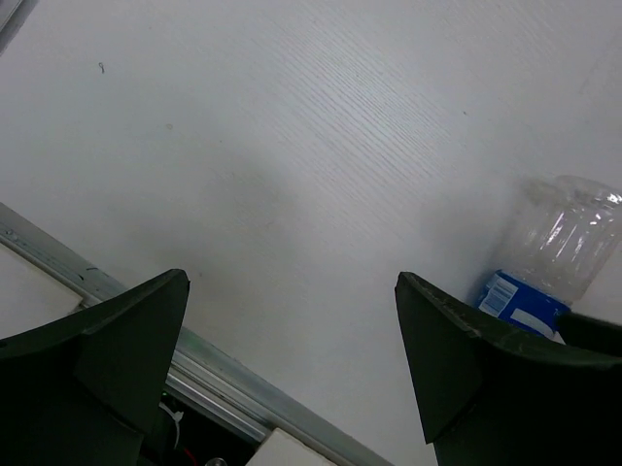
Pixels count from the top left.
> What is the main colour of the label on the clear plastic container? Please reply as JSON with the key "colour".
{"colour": "blue"}
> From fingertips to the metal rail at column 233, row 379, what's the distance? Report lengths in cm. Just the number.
23.2
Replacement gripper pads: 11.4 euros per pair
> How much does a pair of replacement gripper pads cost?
A pair of replacement gripper pads costs 11.4 euros.
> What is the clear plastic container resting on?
It is resting on a flat white surface.
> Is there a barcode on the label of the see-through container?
Yes, there is a barcode on its label.
